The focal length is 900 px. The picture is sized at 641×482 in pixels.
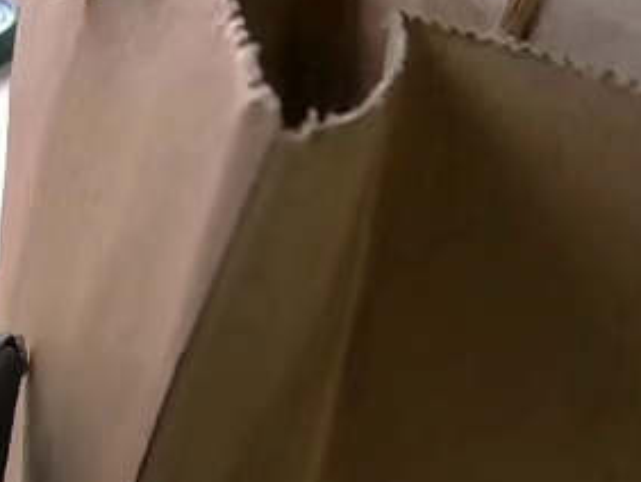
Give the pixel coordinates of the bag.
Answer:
[430,387]

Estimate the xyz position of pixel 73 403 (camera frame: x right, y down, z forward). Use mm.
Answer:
(-23, 15, 81)

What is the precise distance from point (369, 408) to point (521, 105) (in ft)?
0.090

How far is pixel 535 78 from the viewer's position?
6.4cm

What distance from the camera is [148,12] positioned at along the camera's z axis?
0.265 feet

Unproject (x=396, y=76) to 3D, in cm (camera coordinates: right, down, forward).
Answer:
(0.5, -1.2, 6.7)

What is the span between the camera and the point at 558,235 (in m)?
0.068

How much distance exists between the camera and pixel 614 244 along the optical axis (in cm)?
6.6

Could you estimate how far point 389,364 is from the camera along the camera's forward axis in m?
0.074

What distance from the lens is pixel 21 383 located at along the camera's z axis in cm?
9.6

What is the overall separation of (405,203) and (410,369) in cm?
1.4

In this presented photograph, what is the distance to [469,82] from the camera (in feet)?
0.216

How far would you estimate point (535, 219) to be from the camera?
68mm
